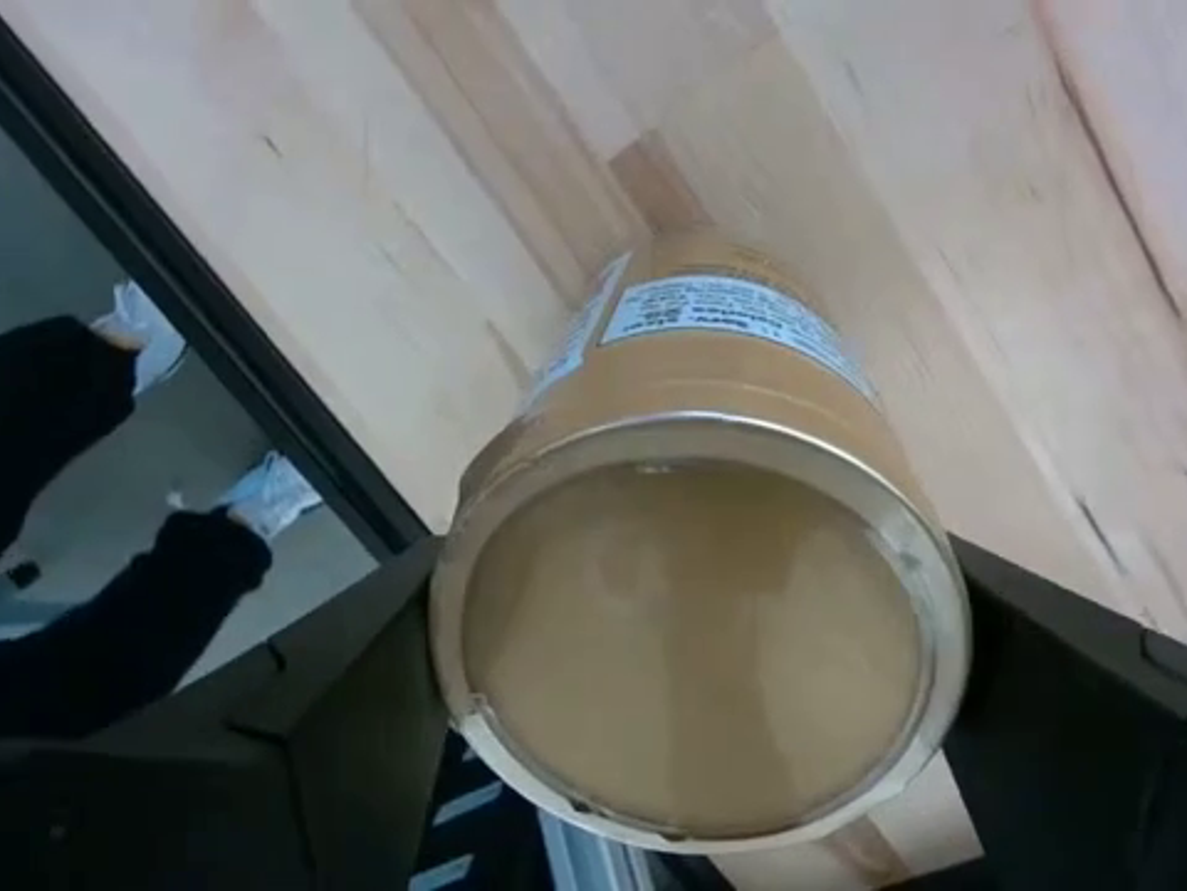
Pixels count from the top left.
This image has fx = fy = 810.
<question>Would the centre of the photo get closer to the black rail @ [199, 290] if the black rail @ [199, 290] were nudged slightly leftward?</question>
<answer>no</answer>
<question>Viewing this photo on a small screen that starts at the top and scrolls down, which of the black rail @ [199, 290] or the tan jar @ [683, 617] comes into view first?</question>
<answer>the black rail</answer>
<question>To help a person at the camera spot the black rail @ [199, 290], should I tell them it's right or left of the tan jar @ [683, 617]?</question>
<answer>left</answer>
